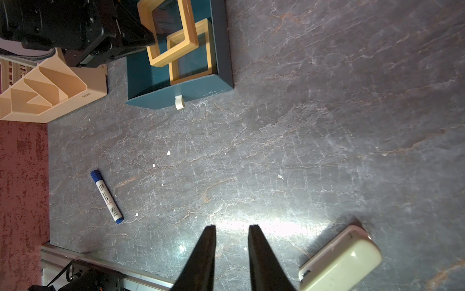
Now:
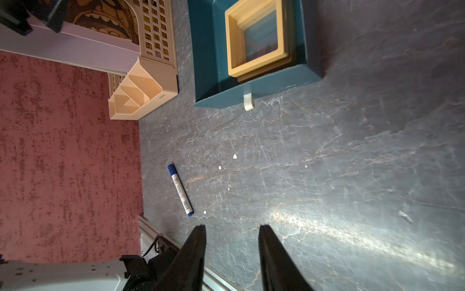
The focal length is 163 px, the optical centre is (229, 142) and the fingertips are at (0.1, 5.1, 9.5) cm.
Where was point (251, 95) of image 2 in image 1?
[181, 97]
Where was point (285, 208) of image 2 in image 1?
[211, 191]
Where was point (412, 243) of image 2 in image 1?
[285, 194]
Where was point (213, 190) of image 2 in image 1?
[147, 189]
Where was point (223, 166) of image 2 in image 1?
[157, 164]
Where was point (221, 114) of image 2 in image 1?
[155, 115]
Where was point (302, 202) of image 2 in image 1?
[223, 182]
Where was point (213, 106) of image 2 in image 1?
[147, 106]
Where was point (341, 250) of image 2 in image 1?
[249, 212]
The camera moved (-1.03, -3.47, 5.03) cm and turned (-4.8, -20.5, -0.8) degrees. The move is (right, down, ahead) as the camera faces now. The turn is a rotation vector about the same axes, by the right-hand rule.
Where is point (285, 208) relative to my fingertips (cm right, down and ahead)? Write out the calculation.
In image 1: (211, 191)
Lens distortion: small
Without the rotation = (211, 191) rotated by (4.8, 20.5, 0.8) degrees = (269, 177)
Disparity in y = 177 - 208 = -31 px
Pixels from centre = 177 - 142 = 35 px
Depth = (focal length * move down - pixels from centre * move ahead) / disparity = (163 * (-3.47) - 35 * 5.03) / (-31) = (-565.61 - 176.05) / (-31) = -741.66 / (-31) = 23.9 cm
Right of the camera ≈ 8.3 cm
Down from the camera ≈ 9.1 cm
From the fingertips = (right, down, depth) - fingertips = (8.3, 9.1, 23.9) - (0.1, 5.1, 9.5) = (8.2, 4.0, 14.4) cm
Between the fingers? no
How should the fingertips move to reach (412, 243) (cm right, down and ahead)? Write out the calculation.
In image 1: (285, 194)
Lens distortion: small
Without the rotation = (285, 194) rotated by (4.8, 20.5, 0.8) degrees = (359, 190)
Disparity in x = 359 - 412 = -53 px
Pixels from centre = 359 - 229 = 130 px
Depth = (focal length * move right - pixels from centre * move ahead) / disparity = (163 * (-1.03) - 130 * 5.03) / (-53) = (-167.89 - 653.9) / (-53) = -821.79 / (-53) = 15.5 cm
Right of the camera ≈ 17.6 cm
Down from the camera ≈ 9.0 cm
From the fingertips = (right, down, depth) - fingertips = (17.6, 9.0, 15.5) - (0.1, 5.1, 9.5) = (17.5, 3.9, 6.0) cm
Between the fingers? no
